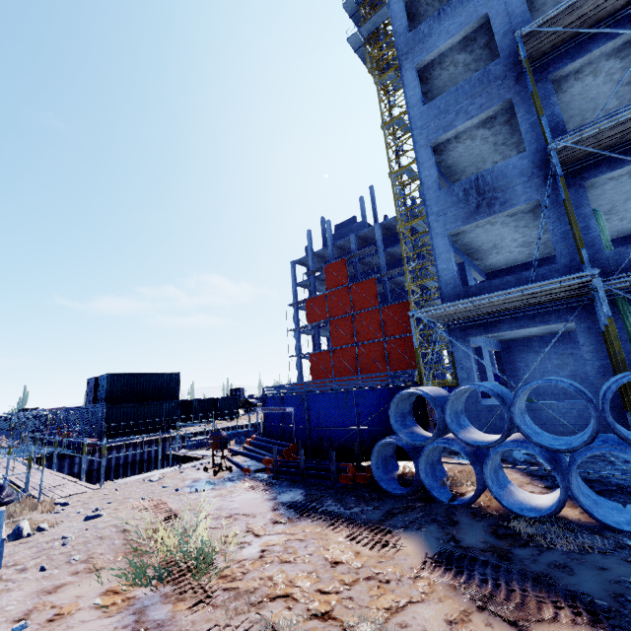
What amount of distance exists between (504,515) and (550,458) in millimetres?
1298

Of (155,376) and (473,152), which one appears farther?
(155,376)

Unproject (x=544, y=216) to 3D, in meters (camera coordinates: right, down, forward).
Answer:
(6.70, -2.90, 9.23)

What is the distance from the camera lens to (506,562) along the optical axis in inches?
171

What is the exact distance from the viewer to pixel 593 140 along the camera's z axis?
335 inches

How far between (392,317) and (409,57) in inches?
1037

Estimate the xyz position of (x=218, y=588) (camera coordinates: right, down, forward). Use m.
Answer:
(-1.30, 3.65, 4.22)

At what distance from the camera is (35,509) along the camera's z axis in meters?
8.05

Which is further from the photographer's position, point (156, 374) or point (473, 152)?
point (156, 374)

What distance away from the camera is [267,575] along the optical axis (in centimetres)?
434

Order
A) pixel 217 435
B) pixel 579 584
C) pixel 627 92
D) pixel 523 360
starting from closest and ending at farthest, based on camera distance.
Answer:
1. pixel 579 584
2. pixel 217 435
3. pixel 627 92
4. pixel 523 360

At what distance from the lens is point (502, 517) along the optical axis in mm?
5500

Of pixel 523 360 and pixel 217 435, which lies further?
pixel 523 360

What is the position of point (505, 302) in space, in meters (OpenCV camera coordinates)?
(5.32, -0.37, 8.85)

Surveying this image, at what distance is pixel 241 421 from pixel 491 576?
3065cm

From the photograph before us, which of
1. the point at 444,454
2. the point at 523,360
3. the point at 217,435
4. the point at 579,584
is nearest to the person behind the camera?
the point at 579,584

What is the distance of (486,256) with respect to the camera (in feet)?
51.6

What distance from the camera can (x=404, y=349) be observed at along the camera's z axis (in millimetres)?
35562

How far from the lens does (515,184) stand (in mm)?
10539

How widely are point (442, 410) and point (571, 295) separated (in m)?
5.29

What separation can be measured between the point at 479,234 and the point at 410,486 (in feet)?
34.6

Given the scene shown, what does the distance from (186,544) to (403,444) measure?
15.0ft

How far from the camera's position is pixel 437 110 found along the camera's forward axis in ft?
41.8
